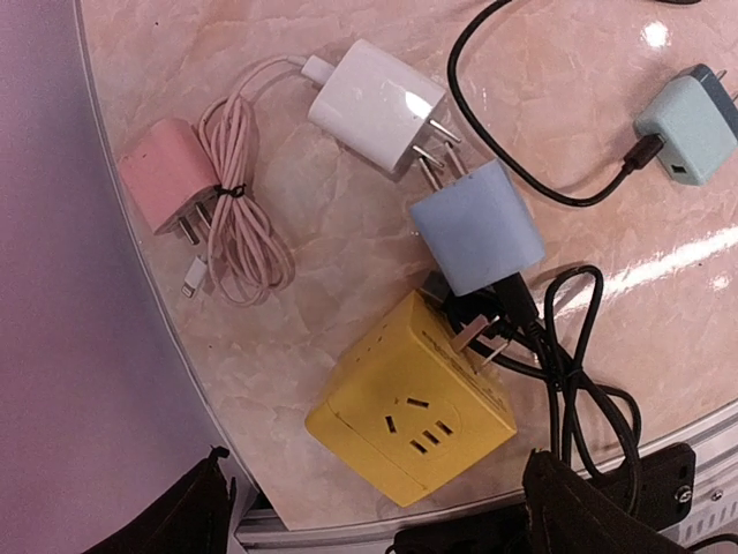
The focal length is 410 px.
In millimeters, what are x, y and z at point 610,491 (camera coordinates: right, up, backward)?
(143, -127, -190)

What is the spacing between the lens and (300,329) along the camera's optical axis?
0.204 m

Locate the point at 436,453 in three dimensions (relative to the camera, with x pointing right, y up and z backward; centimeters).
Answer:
(2.5, -6.6, -14.2)

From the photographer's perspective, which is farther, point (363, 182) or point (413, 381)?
point (363, 182)

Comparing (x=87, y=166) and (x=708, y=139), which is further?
(x=87, y=166)

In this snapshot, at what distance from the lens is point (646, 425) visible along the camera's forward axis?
0.187 meters

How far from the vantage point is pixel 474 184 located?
14.3 centimetres

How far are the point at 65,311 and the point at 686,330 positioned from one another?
0.343m

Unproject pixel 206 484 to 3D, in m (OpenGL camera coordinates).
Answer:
(-0.039, -0.049, -0.083)

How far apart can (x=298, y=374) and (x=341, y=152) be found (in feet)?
0.377

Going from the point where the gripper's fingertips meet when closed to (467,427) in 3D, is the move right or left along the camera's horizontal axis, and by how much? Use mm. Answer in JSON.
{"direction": "right", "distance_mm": 34}

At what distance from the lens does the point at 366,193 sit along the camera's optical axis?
0.601 ft

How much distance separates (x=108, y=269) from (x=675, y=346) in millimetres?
338

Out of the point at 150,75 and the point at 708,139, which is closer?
the point at 708,139

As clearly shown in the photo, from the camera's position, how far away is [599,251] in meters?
0.172

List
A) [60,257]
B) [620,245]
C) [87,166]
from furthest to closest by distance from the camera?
[87,166], [60,257], [620,245]

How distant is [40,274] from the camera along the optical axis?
17.4 centimetres

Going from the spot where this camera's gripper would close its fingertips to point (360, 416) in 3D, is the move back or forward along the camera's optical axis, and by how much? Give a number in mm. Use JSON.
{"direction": "forward", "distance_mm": 49}

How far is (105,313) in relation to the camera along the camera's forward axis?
21.4 centimetres

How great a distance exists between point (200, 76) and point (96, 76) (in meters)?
0.082

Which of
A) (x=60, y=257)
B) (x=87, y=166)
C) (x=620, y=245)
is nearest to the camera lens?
(x=620, y=245)

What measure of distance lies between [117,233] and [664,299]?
0.328 meters

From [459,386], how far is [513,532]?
0.464ft

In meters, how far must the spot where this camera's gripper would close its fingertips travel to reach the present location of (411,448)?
0.052

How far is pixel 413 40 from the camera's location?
6.45 inches

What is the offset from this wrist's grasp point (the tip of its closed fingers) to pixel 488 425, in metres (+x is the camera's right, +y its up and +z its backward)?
(0.041, -0.002, -0.042)

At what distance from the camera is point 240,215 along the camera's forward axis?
17.7 centimetres
